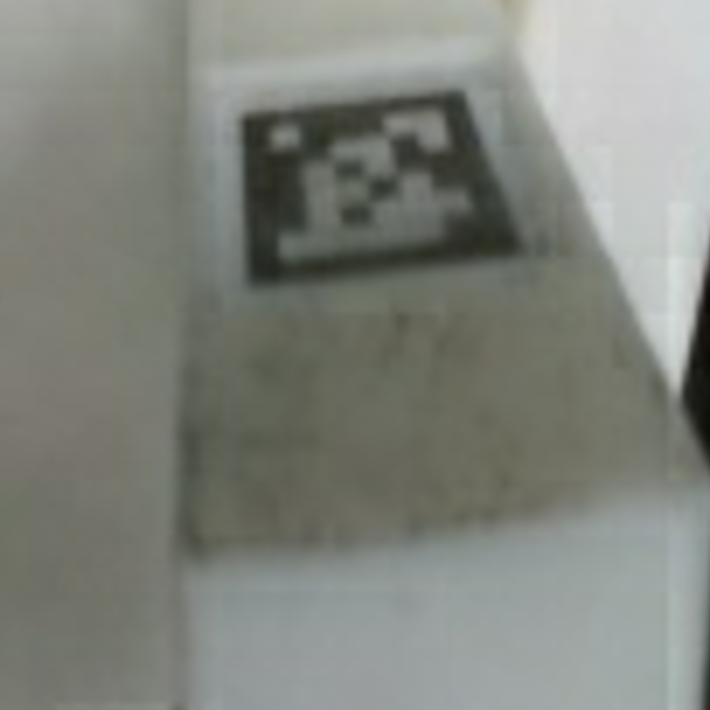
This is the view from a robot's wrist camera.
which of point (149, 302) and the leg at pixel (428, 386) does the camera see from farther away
Point (149, 302) lies farther out.
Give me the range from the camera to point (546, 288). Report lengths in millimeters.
It's 72 mm away.
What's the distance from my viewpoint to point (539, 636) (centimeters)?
The depth is 6.3 cm.
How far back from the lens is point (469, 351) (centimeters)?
Depth: 6.9 cm.
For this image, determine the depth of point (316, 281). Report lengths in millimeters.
Close to 73 mm.
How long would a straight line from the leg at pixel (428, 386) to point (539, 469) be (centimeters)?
approx 0.8 cm
